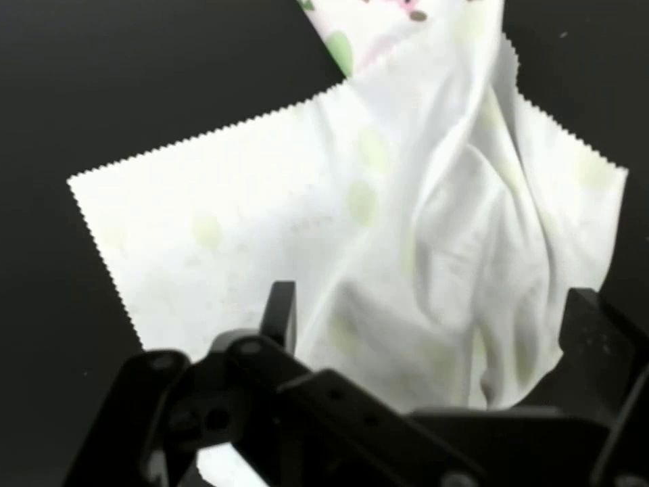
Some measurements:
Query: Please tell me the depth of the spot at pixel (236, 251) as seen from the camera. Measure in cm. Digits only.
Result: 20.8
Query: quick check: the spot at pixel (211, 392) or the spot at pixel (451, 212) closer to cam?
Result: spot at pixel (211, 392)
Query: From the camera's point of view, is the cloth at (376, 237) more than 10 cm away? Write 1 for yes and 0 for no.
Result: 1
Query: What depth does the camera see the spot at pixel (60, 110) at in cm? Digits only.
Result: 19.8
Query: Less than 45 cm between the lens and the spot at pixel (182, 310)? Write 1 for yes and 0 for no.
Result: 1
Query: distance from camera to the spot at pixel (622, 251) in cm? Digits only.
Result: 19.4
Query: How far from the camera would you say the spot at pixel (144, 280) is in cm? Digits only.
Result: 21.6
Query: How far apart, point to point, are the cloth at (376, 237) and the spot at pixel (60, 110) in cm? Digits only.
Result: 13.3
